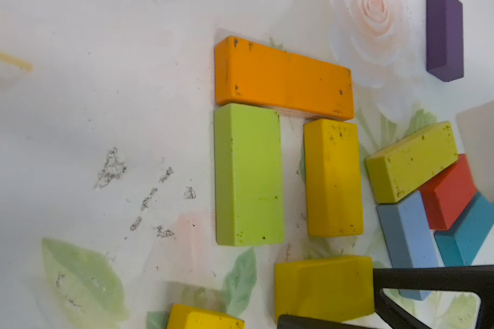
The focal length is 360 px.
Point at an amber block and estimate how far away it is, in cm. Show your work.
Position in the image: (332, 179)
Edge pixels: (305, 179), (361, 176)
Size in pixels = √((361 - 305)² + (179 - 176)²) = 56 px
Physical size ≈ 3.3 cm
Depth = focal length · physical size / size in pixels = 360 · 3.3 / 56 = 21.2 cm
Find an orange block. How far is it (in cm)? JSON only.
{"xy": [283, 78], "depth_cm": 18.1}
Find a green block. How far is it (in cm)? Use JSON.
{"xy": [247, 176], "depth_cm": 16.3}
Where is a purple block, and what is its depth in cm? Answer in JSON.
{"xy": [445, 35], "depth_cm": 27.7}
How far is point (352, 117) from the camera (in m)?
0.208
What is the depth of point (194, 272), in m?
0.160
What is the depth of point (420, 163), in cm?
24.1
